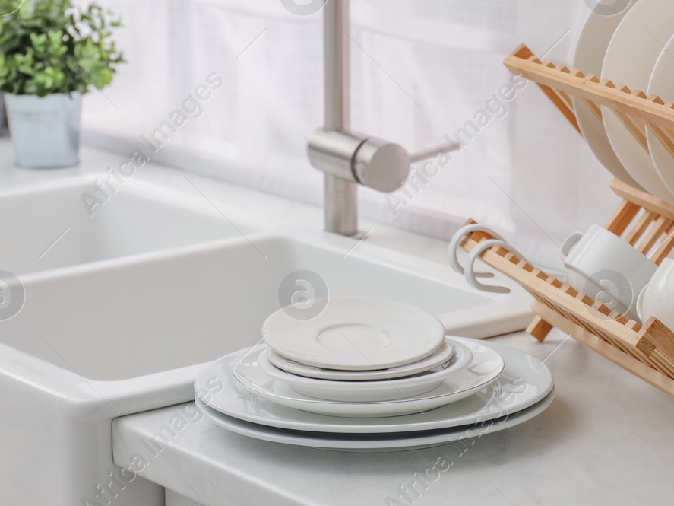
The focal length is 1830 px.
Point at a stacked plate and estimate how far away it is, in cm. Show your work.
Position in the image: (370, 379)
Endpoints: (197, 379), (552, 382)
Apparent size = √((552 - 197)² + (382 - 379)²) = 355 px
Physical size ≈ 28.1 cm
Distance from the camera = focal length · physical size / apparent size = 1830 · 28.1 / 355 = 144.9 cm
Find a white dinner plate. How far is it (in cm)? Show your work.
Position in the image: (374, 437)
Endpoints: (204, 413), (552, 401)
Apparent size = √((552 - 204)² + (413 - 401)²) = 348 px
Physical size ≈ 26.6 cm
Distance from the camera = focal length · physical size / apparent size = 1830 · 26.6 / 348 = 139.9 cm
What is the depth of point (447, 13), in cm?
201.0
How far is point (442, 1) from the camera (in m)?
2.01
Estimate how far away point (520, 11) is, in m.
1.92
